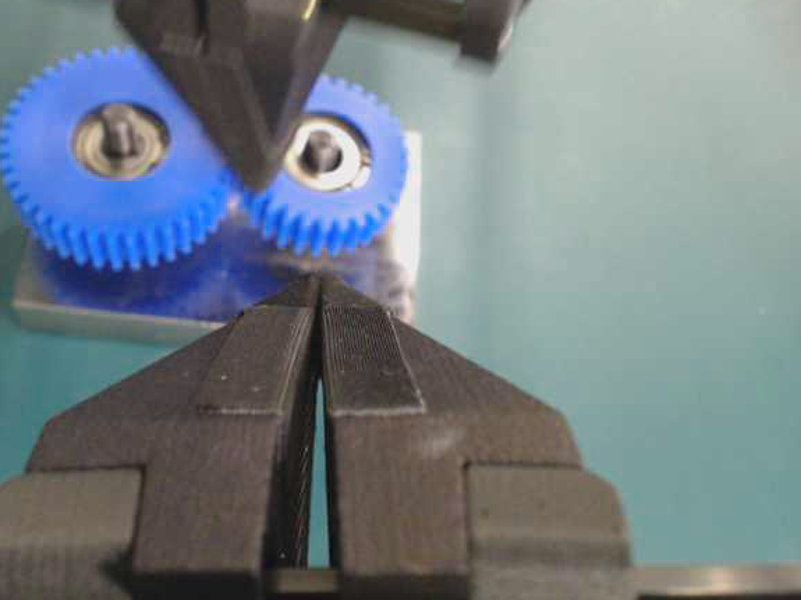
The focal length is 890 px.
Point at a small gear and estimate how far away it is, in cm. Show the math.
Position in the image: (335, 194)
Endpoints: (290, 247), (383, 104)
Apparent span = sqrt((383 - 290)**2 + (247 - 104)**2) = 171 px
Physical span ~ 6.2 cm
Distance from the camera = focal length * physical span / apparent span = 890 * 6.2 / 171 = 32.3 cm
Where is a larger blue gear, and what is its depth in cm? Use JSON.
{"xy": [114, 224], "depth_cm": 28.8}
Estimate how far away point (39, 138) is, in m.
0.304
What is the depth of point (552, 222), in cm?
38.0
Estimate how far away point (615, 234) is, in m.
0.380
